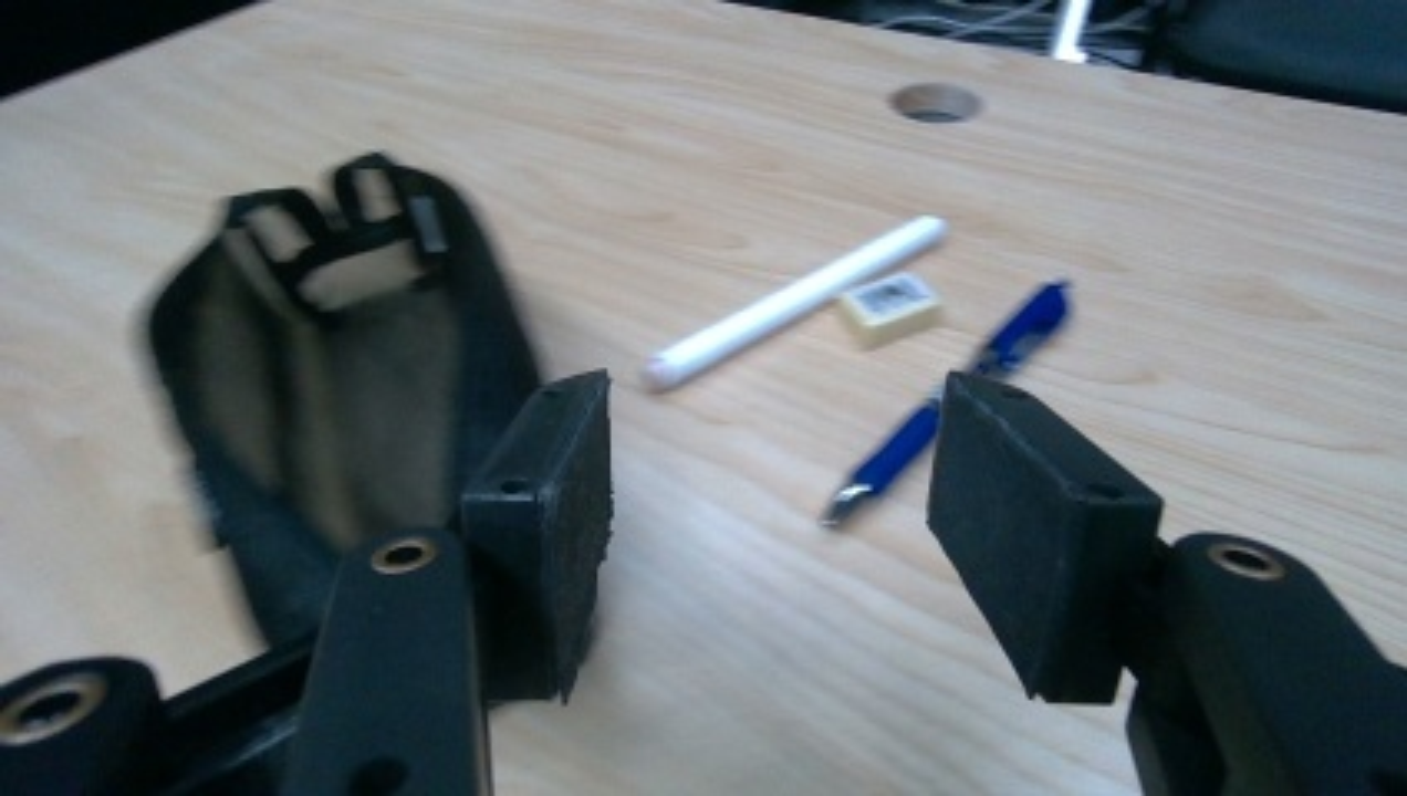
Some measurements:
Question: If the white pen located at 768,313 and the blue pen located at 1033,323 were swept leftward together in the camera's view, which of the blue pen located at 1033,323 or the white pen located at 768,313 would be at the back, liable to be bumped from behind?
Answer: the blue pen

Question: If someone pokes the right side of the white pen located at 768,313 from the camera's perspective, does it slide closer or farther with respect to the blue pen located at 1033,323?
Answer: farther

